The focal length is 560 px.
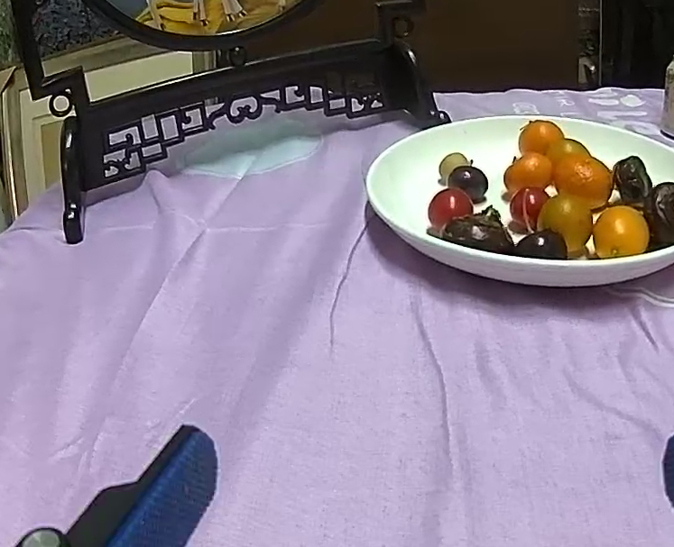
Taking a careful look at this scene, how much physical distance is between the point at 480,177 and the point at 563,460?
9.26 inches

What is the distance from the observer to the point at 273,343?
30.1 cm

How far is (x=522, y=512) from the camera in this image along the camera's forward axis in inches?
7.54

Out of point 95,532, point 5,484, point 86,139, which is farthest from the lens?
point 86,139

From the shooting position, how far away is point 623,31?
3.264 feet

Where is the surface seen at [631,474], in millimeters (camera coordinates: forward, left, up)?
(194, -118, -85)

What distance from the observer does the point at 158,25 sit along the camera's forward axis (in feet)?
1.51

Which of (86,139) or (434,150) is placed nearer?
(434,150)

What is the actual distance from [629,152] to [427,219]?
0.20 metres

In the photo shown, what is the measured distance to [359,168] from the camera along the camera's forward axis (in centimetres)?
50.1

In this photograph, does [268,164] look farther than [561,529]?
Yes

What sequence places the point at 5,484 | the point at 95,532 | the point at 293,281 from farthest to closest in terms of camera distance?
the point at 293,281 → the point at 5,484 → the point at 95,532

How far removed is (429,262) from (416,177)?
10.7 centimetres

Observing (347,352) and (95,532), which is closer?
(95,532)

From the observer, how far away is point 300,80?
21.36 inches

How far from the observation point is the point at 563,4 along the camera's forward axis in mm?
1056

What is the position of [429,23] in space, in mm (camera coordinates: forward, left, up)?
(1134, -188, 557)

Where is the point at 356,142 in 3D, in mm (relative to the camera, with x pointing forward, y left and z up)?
(559, -18, 134)

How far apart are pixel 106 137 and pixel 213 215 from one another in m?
0.16

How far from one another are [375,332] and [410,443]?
80 mm

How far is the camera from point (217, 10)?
0.47 meters

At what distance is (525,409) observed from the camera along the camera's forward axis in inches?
9.26

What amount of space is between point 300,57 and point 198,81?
0.10 m
